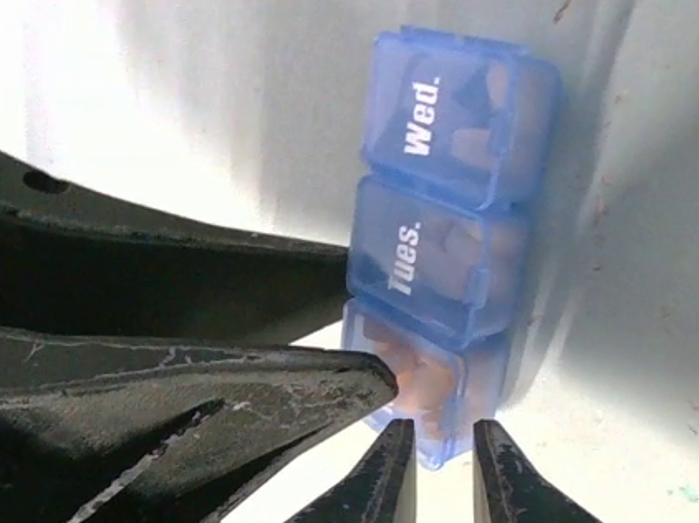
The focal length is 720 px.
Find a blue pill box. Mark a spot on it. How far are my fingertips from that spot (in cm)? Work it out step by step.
Where the fingertips would meet: at (443, 436), depth ~ 14.9 cm
Blue pill box: at (462, 93), depth ~ 13.4 cm
Forward = object depth - fingertip depth = 13.4 - 14.9 = -1.5 cm
Right of the fingertips ~ 0.4 cm
Down from the fingertips ~ -6.6 cm
Straight-line distance = sqrt(forward**2 + right**2 + down**2) = sqrt((-1.5)**2 + 0.4**2 + (-6.6)**2) = 6.8 cm
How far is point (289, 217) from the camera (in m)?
0.214
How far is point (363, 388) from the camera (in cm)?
14.9
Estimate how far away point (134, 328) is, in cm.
17.6
